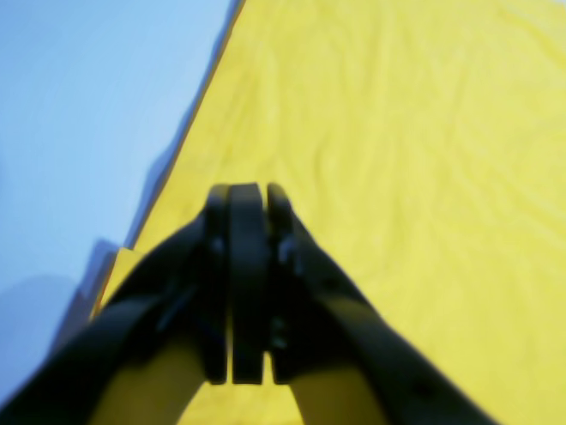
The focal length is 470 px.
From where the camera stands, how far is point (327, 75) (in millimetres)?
251

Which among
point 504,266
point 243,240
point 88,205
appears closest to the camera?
point 243,240

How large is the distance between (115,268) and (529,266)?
0.23 metres

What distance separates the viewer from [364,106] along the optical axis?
256 millimetres

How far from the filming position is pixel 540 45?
32.4cm

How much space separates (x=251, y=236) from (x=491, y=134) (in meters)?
0.24

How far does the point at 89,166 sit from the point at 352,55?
0.499 feet

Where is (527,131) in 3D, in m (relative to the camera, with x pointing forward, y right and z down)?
(0.300, 0.149, -0.049)

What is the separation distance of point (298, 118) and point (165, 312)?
0.18 meters

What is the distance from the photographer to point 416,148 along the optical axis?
0.26 meters

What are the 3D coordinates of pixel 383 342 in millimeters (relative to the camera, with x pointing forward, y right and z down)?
(70, 15, 19)

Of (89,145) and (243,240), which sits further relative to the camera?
(89,145)

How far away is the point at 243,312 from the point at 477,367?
0.650ft

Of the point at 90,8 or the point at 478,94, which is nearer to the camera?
the point at 90,8

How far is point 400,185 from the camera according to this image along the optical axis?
0.833 feet

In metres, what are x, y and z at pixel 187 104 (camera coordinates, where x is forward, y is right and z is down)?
(0.219, -0.046, -0.051)

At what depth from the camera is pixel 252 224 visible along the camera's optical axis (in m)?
0.10

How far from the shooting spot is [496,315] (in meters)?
0.26

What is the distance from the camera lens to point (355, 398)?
0.222 feet

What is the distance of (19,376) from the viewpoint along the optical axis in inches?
6.72

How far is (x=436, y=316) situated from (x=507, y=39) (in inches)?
7.40

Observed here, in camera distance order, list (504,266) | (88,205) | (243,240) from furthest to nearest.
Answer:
(504,266), (88,205), (243,240)
